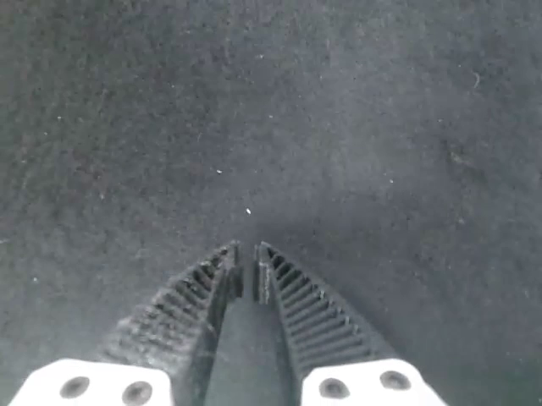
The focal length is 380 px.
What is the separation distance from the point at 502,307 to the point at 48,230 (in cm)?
16.3

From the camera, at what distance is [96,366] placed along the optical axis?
0.076 meters

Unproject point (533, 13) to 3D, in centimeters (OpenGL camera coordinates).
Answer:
(9.7, 6.7, -13.8)

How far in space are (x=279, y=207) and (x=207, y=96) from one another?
0.159 feet

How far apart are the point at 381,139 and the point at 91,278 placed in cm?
11.5

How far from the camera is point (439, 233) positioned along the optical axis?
5.39 inches

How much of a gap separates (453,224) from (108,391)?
0.390ft

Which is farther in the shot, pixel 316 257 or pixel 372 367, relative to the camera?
pixel 316 257

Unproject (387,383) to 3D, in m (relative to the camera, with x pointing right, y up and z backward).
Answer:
(0.024, -0.037, -0.077)

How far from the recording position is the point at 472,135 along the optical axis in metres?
0.139

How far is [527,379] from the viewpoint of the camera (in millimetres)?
134

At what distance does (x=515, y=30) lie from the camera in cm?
13.8

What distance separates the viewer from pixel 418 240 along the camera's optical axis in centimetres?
13.7

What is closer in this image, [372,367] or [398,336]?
[372,367]

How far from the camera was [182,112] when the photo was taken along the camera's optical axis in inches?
5.53

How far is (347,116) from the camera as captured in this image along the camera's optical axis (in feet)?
0.460

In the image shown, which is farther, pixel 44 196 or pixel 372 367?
pixel 44 196

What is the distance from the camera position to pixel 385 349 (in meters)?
0.085

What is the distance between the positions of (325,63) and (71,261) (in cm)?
11.6

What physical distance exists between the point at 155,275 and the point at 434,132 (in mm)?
112

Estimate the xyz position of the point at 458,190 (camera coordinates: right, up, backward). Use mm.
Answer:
(69, 2, -138)
